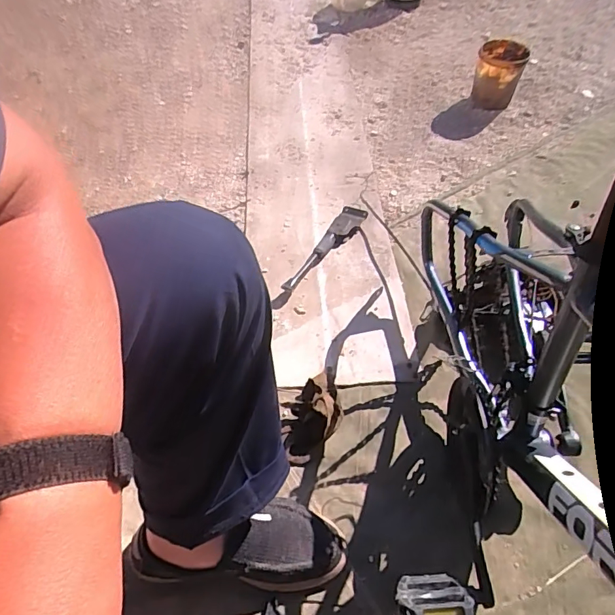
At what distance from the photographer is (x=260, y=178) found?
1082mm

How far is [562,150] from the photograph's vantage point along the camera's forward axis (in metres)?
1.037

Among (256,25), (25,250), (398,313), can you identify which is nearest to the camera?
(25,250)

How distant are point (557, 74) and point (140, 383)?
1.322 meters

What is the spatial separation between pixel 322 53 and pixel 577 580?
4.450ft

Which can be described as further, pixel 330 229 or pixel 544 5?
pixel 544 5

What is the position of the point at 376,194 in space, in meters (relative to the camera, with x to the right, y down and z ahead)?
(0.150, -0.246, 1.019)

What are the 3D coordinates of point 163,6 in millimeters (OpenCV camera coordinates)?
(-506, -1057, 1641)

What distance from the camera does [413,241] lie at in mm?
941

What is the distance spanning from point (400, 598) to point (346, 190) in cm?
77.2

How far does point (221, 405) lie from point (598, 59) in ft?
4.439

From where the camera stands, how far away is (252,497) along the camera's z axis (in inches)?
19.72

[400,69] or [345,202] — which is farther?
[400,69]

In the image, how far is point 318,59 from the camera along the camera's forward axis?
4.426 ft

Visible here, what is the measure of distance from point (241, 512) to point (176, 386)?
0.806 ft

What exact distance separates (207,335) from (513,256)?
0.359m

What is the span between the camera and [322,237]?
3.056 feet

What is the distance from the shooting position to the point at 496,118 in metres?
1.111

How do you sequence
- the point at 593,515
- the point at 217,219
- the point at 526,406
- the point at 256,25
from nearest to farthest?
the point at 217,219 < the point at 593,515 < the point at 526,406 < the point at 256,25

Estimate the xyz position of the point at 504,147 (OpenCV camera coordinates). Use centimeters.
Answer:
(44.6, -36.1, 105.7)

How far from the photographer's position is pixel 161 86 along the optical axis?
1.353 meters

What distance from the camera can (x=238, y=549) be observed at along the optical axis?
0.551 metres

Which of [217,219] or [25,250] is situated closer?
[25,250]
